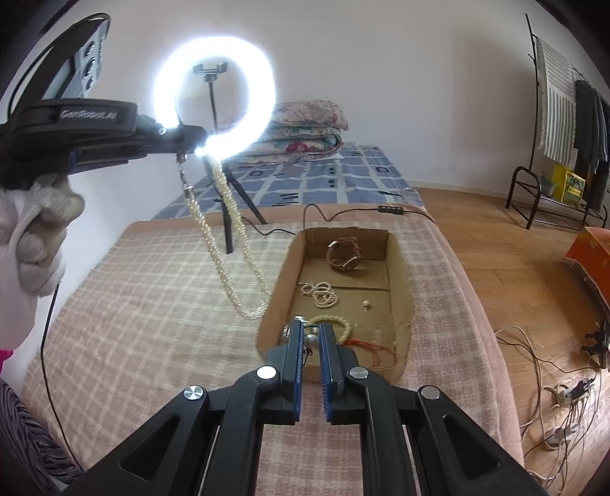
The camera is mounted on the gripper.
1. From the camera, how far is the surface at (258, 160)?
Close to 114.5 cm.
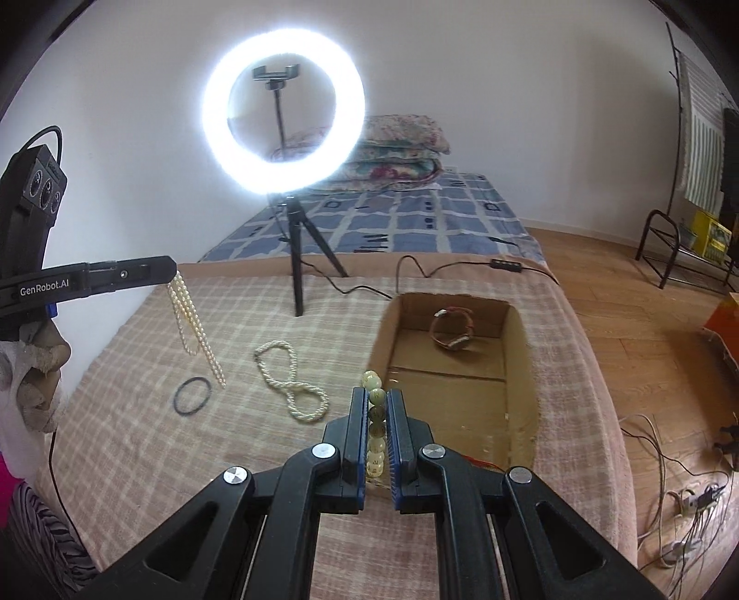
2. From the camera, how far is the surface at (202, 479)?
Close to 25.5 cm.
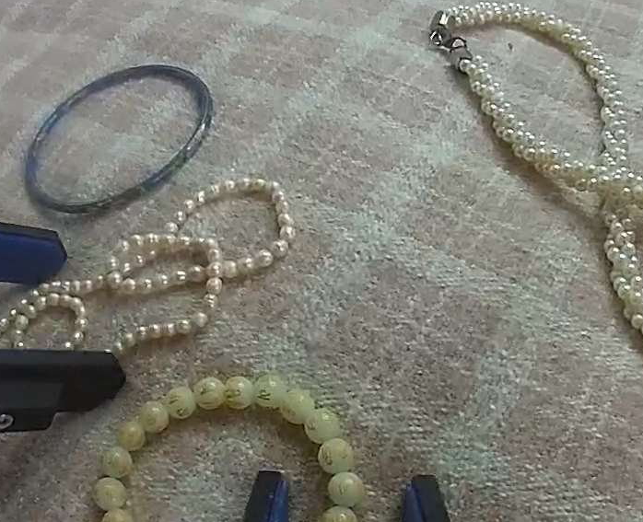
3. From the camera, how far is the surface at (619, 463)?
Close to 11.1 cm.
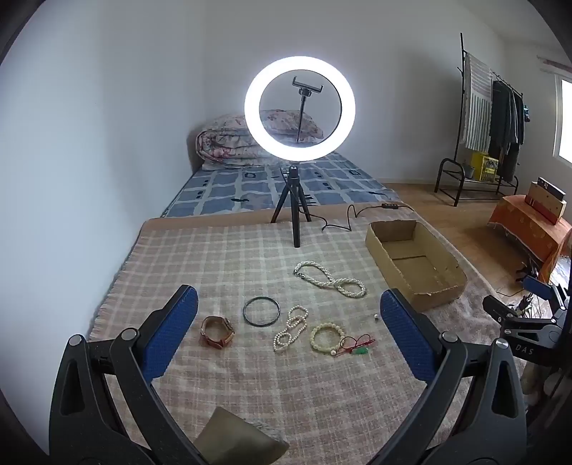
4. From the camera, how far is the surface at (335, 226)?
Close to 65.3 cm.
